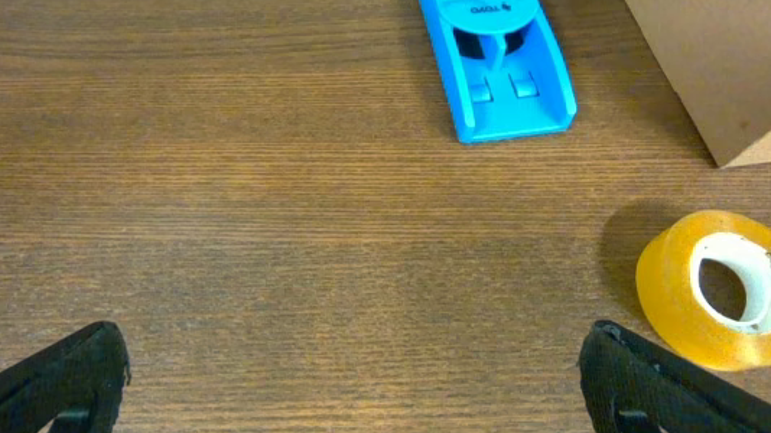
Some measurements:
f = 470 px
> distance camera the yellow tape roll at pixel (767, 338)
Maybe 159mm.
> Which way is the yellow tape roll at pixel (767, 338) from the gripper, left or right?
It's right for the yellow tape roll at pixel (767, 338).
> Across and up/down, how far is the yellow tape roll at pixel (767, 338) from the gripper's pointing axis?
The in-plane displacement from the gripper axis to the yellow tape roll at pixel (767, 338) amounts to 141mm to the right and 47mm down.
